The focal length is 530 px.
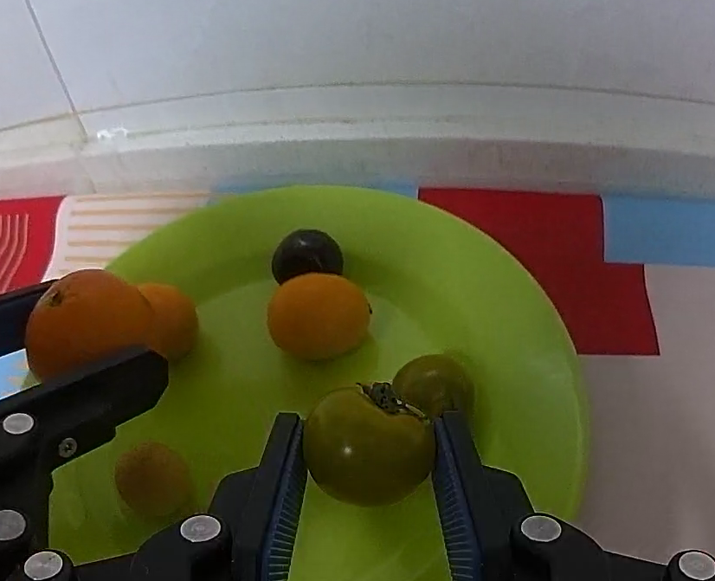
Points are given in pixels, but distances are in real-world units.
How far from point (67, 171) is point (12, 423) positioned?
0.227 meters

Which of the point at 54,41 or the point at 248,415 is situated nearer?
the point at 248,415

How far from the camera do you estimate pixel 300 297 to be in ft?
0.623

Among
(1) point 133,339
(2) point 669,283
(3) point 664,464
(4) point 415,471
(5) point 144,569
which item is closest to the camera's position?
(5) point 144,569

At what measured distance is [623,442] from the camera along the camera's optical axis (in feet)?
0.558

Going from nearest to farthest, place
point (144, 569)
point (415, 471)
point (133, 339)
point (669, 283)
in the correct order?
point (144, 569) < point (415, 471) < point (133, 339) < point (669, 283)

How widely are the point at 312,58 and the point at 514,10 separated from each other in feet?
0.296

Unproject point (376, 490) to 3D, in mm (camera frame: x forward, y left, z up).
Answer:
(105, -4, -42)

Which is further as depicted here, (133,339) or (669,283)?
(669,283)

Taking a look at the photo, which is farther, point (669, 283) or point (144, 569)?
point (669, 283)

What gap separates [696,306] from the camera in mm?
199

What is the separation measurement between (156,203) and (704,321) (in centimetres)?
27.2

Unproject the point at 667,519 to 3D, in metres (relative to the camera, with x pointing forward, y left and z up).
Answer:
(0.149, -0.106, -0.079)

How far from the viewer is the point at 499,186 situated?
237 mm

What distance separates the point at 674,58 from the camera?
7.30 inches

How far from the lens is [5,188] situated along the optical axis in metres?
0.288

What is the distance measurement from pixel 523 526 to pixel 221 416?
0.144 m

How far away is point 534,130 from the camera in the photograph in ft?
0.717

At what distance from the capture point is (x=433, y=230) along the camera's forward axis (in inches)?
8.63

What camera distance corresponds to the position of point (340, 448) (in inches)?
4.15

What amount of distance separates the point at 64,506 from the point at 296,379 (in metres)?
0.103

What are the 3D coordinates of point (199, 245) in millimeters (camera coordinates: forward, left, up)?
(236, 72, 20)

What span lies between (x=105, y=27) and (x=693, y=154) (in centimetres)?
28.4
